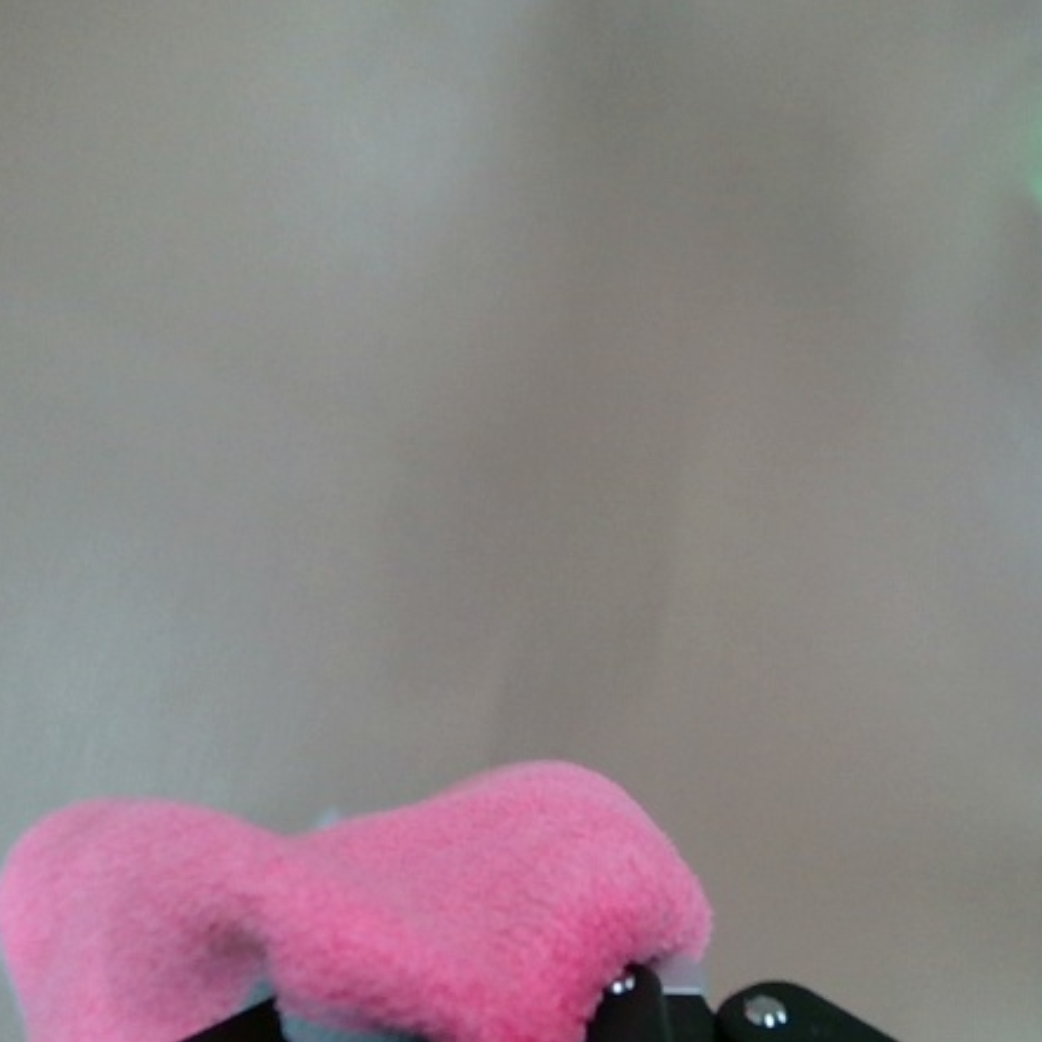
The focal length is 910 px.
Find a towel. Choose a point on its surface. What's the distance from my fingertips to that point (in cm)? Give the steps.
Where the fingertips would meet: at (575, 910), depth: about 16.4 cm
Towel: at (466, 918), depth: about 12.6 cm
Ahead = object depth - fingertip depth = 12.6 - 16.4 = -3.8 cm
Right of the fingertips: about -1.3 cm
Down from the fingertips: about -1.3 cm
Distance = sqrt(ahead^2 + right^2 + down^2) = sqrt((-3.8)^2 + (-1.3)^2 + (-1.3)^2) = 4.2 cm
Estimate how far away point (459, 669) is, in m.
0.435
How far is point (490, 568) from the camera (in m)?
0.461
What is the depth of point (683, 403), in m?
0.557
